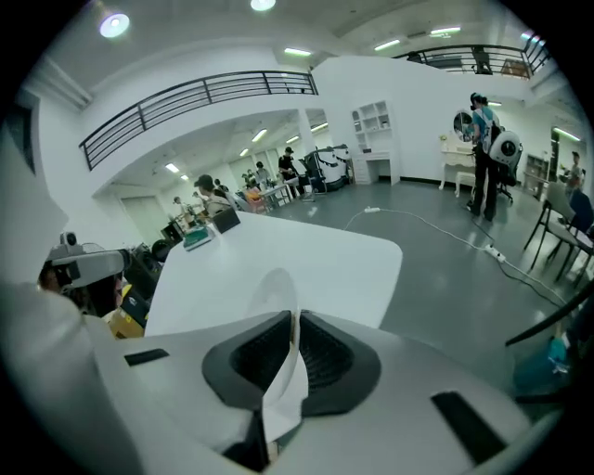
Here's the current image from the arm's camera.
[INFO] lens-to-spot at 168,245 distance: 2.26 meters.
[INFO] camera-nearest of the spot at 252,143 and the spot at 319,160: The spot at 319,160.
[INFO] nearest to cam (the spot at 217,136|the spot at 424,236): The spot at 424,236.
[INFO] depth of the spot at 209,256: 0.50 meters.
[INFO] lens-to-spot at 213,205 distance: 1.37 meters.
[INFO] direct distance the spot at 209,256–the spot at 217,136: 4.23 meters.
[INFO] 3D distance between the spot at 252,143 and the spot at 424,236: 5.85 meters.
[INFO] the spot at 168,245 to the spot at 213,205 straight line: 1.99 meters.
